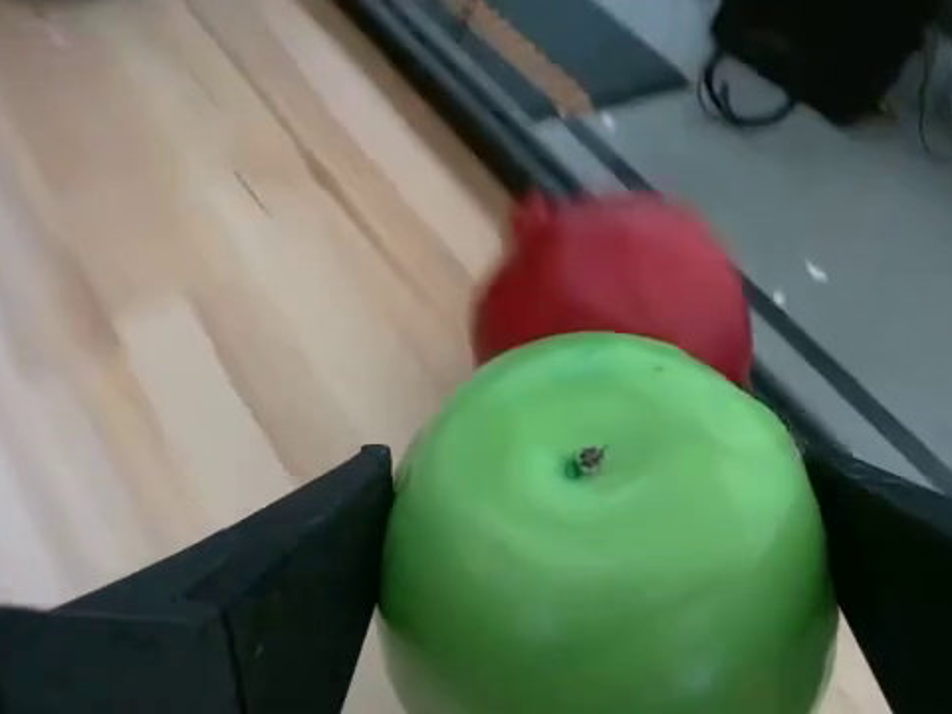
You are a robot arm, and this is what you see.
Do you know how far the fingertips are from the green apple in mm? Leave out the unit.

30

